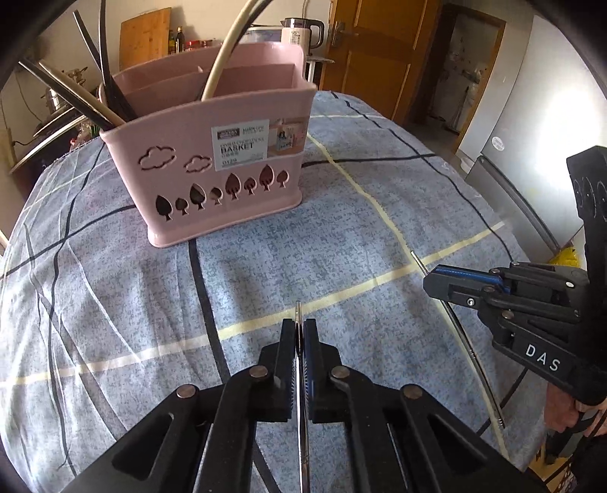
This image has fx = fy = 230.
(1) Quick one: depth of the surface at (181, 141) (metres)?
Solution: around 0.115 metres
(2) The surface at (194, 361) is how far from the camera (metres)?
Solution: around 0.127 metres
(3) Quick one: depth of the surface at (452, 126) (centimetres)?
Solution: around 261.6 centimetres
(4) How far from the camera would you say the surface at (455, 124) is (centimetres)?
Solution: around 260.4 centimetres
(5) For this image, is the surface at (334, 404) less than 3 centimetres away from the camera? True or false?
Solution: false
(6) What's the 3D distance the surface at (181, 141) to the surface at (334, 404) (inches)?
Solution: around 6.1 inches
